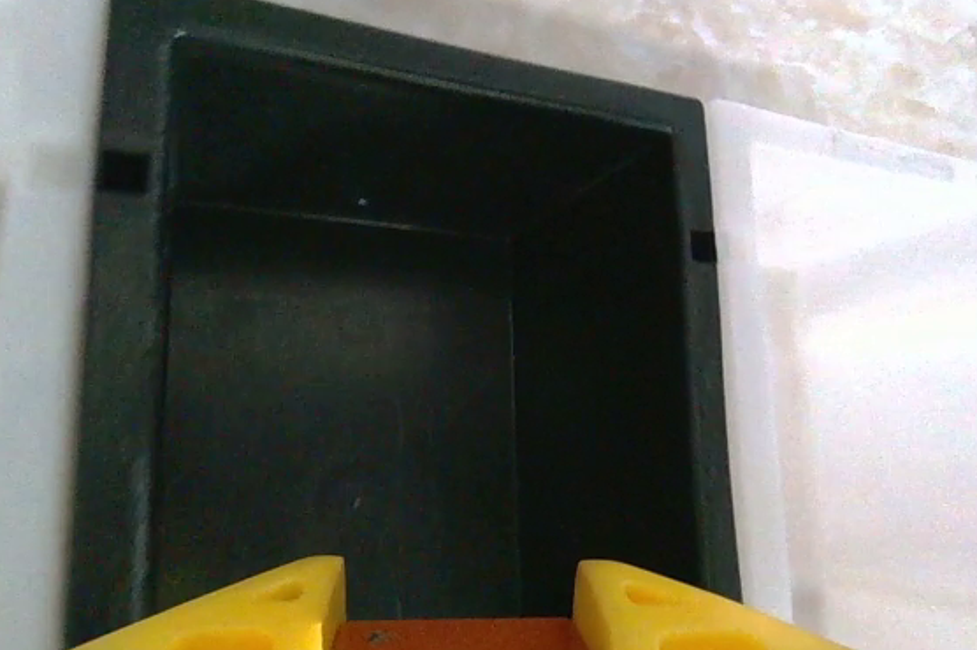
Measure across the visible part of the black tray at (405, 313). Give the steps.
Actual span ≈ 11.8 cm
Edges: (88, 309), (714, 271)
Span in pixels = √((714 − 88)² + (309 − 271)²) = 627 px
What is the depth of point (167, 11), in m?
0.111
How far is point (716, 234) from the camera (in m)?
0.149
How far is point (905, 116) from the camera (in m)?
0.308
